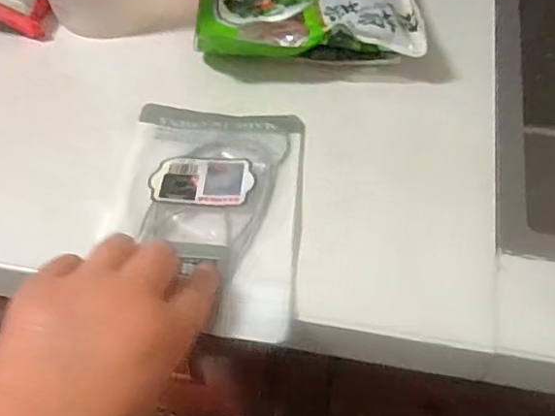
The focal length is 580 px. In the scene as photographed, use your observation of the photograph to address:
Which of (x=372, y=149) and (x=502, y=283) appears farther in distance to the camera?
(x=372, y=149)

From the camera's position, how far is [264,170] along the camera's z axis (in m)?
0.44

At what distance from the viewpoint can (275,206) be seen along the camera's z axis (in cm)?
41.6

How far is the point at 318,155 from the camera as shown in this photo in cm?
46.2

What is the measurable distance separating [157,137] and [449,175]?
22.9 cm

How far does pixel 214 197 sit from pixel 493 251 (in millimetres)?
198

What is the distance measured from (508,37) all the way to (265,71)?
235 millimetres

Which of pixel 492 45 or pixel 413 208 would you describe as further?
pixel 492 45

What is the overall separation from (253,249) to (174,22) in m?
0.32

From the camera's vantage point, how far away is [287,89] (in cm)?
51.4

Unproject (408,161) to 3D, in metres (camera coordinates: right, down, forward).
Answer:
(0.104, -0.034, 0.461)

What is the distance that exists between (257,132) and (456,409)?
0.32 meters

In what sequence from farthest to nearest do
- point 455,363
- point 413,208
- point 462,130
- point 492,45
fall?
point 492,45 → point 462,130 → point 413,208 → point 455,363

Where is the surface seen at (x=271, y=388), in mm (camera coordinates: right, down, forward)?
(-6, 208, 635)

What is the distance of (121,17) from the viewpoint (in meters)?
0.59

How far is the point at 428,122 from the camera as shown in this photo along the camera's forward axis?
484 millimetres

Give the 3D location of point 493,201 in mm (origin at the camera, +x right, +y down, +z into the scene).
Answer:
(157, -3, 419)

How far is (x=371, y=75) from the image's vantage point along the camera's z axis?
0.52 metres

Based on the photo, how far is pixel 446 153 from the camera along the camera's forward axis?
0.46m

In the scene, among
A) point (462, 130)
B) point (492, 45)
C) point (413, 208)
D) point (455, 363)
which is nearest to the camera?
point (455, 363)

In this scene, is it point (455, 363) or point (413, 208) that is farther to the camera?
point (413, 208)

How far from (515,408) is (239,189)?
0.33m

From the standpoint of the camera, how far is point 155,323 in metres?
0.29
